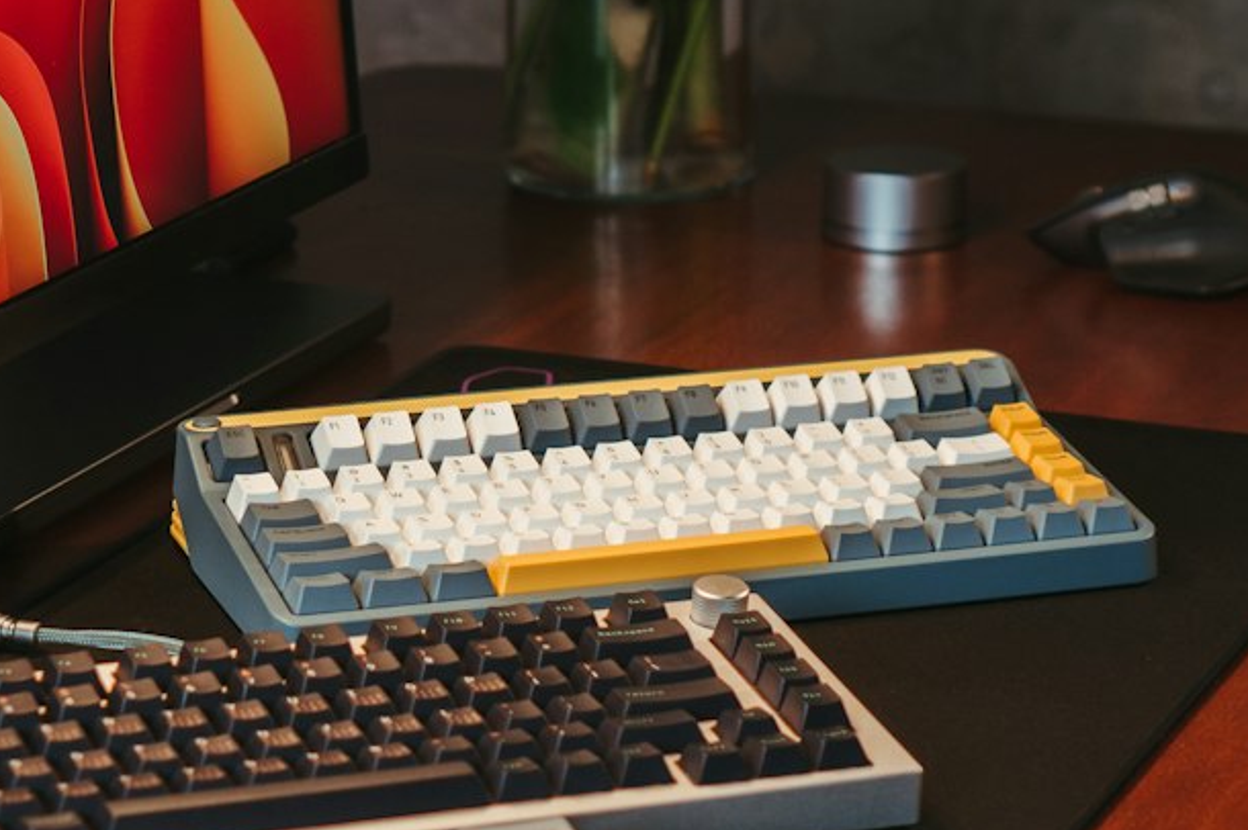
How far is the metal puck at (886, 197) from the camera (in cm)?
141.7
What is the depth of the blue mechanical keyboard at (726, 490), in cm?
103.9
